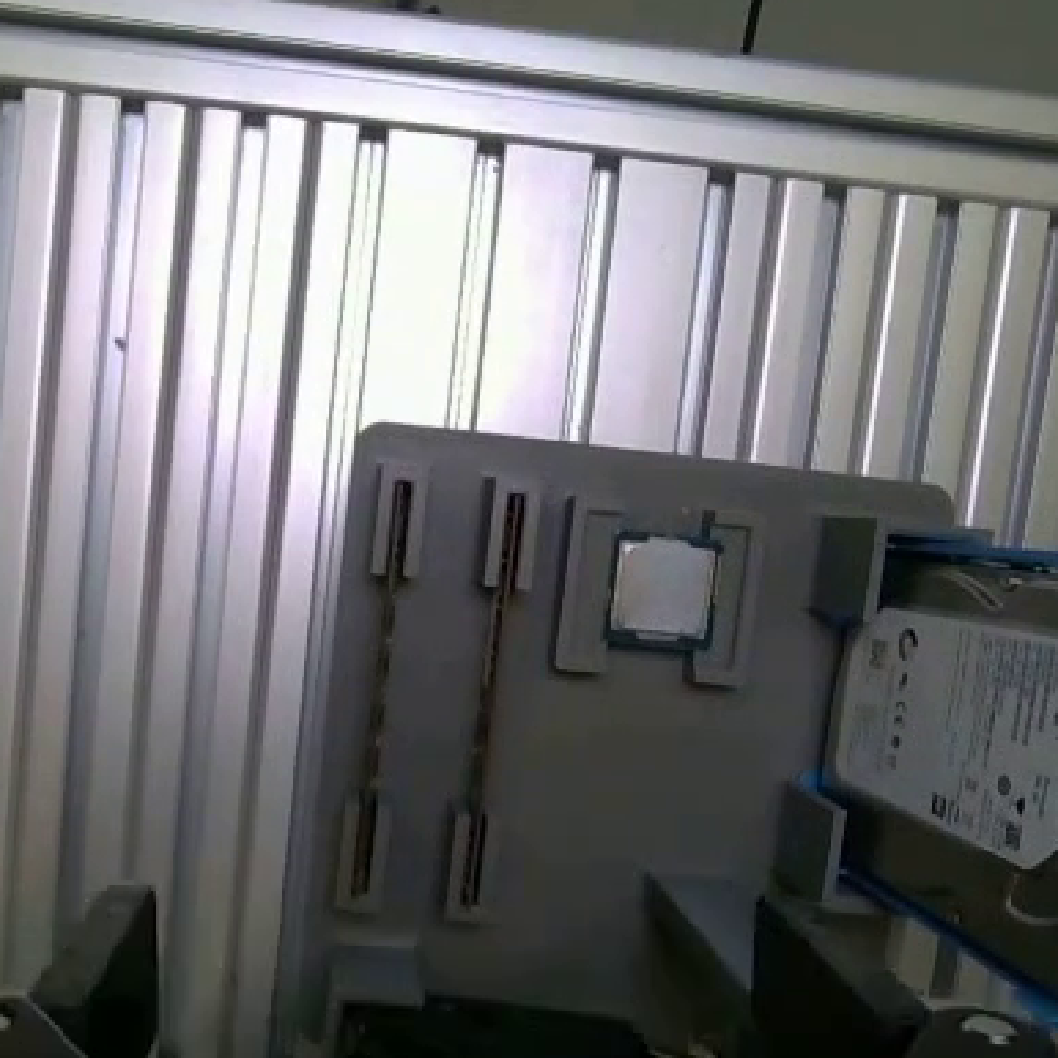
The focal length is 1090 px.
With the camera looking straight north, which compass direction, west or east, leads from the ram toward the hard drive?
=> east
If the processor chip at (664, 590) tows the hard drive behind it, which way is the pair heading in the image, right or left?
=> left
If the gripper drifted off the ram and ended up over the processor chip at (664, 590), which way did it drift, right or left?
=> right
